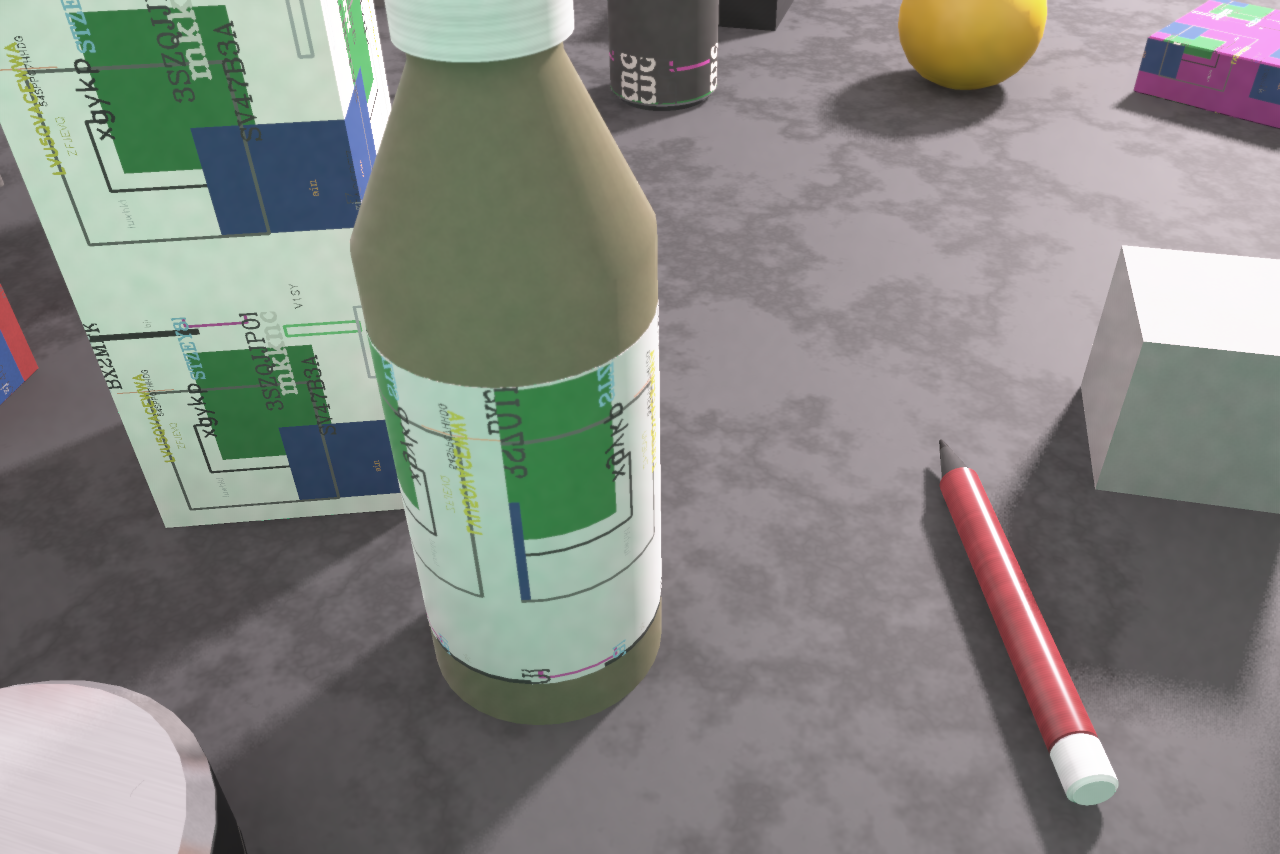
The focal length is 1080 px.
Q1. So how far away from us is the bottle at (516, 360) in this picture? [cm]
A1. 18.4 cm

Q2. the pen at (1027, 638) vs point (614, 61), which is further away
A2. Point (614, 61)

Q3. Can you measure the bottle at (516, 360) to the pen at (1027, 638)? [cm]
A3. 14.4 cm

